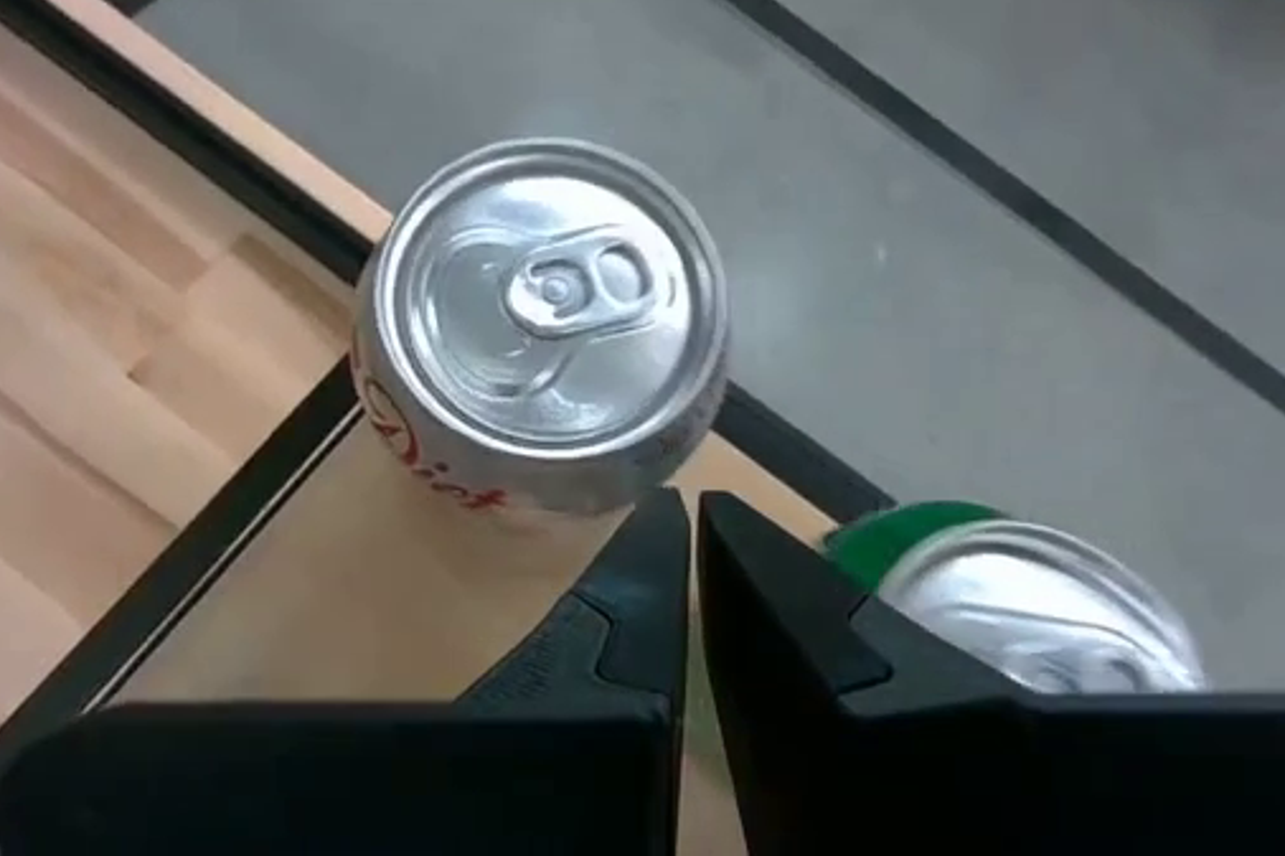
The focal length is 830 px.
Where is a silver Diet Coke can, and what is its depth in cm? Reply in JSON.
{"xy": [542, 359], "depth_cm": 12.3}
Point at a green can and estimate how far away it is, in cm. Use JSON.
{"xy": [1004, 585], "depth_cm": 12.5}
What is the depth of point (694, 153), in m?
1.44
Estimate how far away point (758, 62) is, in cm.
152.5
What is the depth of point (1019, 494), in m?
1.35
